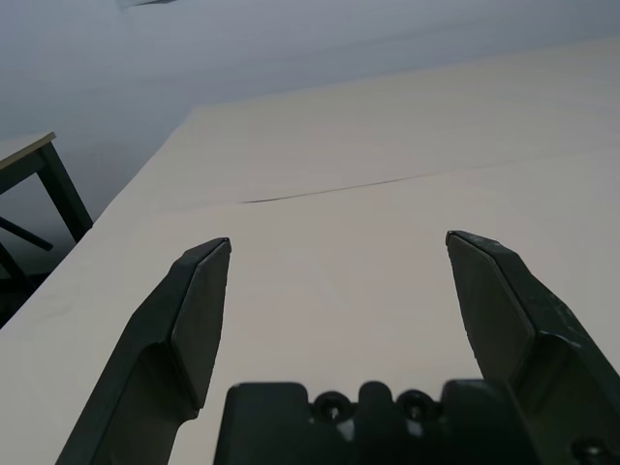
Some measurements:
<question>whats closer to the camera the spot at pixel column 378, row 378 or the spot at pixel column 198, row 28</question>
<answer>The spot at pixel column 378, row 378.</answer>
<question>depth of the spot at pixel column 396, row 258</question>
<answer>The camera is 30.5 cm from the spot at pixel column 396, row 258.</answer>
<question>Where along the depth axis is the spot at pixel column 237, row 405, counting from the camera?</question>
<answer>Estimated at 6.6 cm.</answer>
<question>The spot at pixel column 144, row 90 and the spot at pixel column 379, row 341: which one is nearer to the camera?</question>
<answer>Should be the spot at pixel column 379, row 341.</answer>
